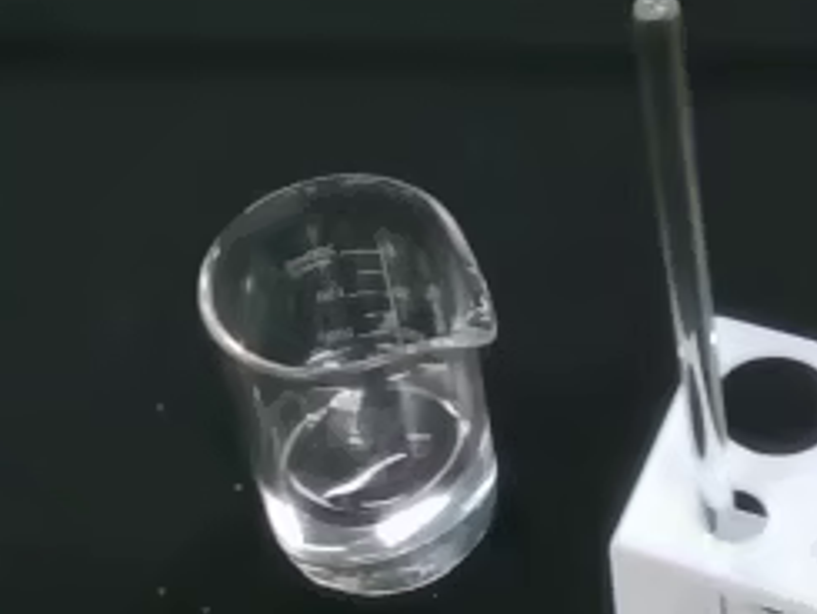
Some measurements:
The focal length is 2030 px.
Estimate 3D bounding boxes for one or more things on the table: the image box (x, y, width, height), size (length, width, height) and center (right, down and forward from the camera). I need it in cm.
glass beaker: [200, 174, 297, 423]; [6.6, 6.6, 9.9]; [-1.1, 2.2, 54.6] cm

